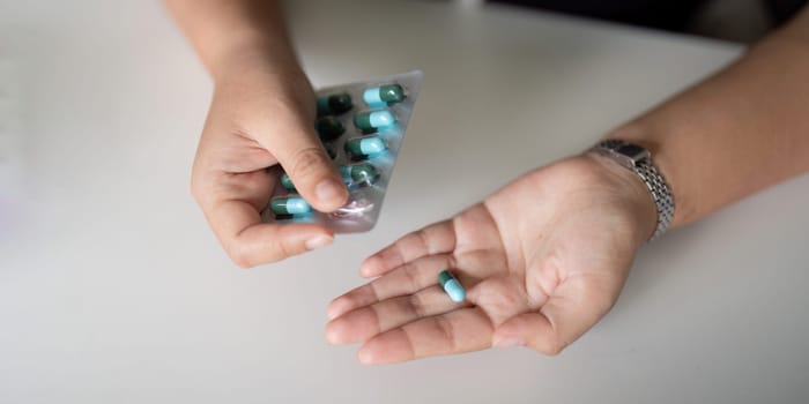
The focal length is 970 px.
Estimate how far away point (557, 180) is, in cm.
49.3
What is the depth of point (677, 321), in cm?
48.3
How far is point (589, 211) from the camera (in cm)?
47.2
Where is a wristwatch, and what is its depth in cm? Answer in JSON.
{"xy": [645, 173], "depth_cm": 49.9}
